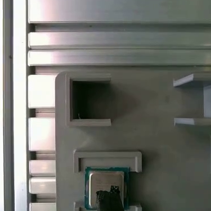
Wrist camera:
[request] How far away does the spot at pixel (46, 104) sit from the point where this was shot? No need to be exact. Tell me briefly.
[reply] Looking through the camera, the spot at pixel (46, 104) is about 0.21 m away.
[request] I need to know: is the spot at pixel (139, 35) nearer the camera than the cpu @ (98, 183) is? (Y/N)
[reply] N.
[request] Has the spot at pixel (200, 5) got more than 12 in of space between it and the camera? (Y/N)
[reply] N.
